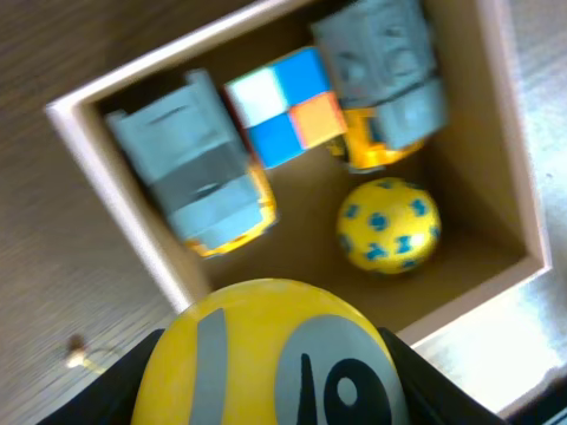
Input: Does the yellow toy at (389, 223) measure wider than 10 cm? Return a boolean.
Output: false
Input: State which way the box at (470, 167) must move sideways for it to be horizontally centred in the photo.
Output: left
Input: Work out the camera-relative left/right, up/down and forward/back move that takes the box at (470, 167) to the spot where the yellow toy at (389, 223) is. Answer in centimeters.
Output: left by 5.1 cm, down by 3.5 cm and back by 0.2 cm
